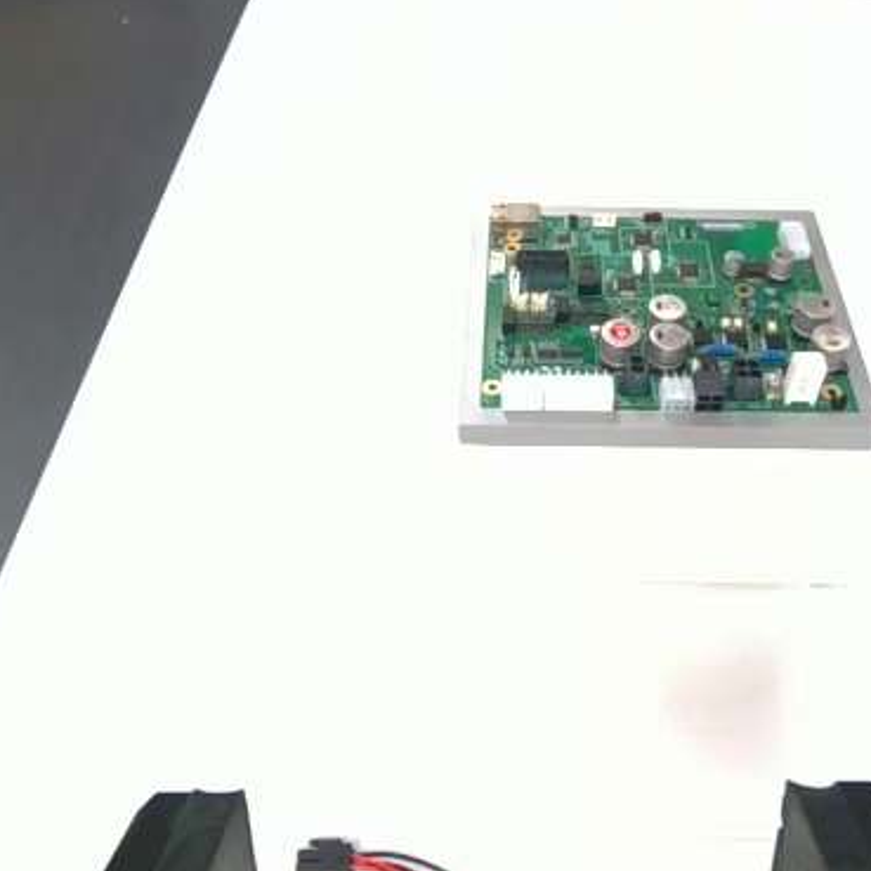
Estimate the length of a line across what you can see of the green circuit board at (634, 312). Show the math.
True size ~ 16.1 cm
Opposite edges: (487, 305), (808, 322)
Apparent size = sqrt((808 - 487)**2 + (322 - 305)**2) = 321 px
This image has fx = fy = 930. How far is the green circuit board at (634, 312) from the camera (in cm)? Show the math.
Distance from the camera = focal length * true size / apparent size = 930 * 16.1 / 321 = 46.6 cm
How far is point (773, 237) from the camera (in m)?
0.521
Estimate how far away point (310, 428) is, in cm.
59.8
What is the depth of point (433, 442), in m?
0.594
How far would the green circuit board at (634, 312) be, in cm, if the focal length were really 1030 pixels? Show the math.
Distance from the camera = focal length * true size / apparent size = 1030 * 16.1 / 321 = 51.7 cm
